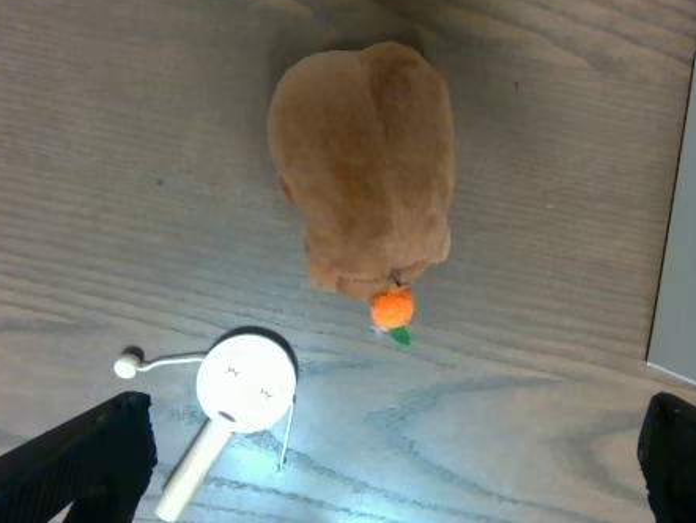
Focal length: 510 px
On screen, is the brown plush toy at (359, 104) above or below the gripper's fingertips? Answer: Above
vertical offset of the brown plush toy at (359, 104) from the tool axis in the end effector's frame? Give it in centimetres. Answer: 3.2 up
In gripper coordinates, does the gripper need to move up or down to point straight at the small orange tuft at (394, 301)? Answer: down
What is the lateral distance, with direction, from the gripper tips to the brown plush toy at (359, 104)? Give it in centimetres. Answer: 1.1 left
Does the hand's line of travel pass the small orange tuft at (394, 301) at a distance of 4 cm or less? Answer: No
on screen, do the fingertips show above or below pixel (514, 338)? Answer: Below
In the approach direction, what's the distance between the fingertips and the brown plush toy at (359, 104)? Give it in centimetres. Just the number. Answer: 12.9
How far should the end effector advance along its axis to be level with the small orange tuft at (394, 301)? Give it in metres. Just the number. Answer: 0.128
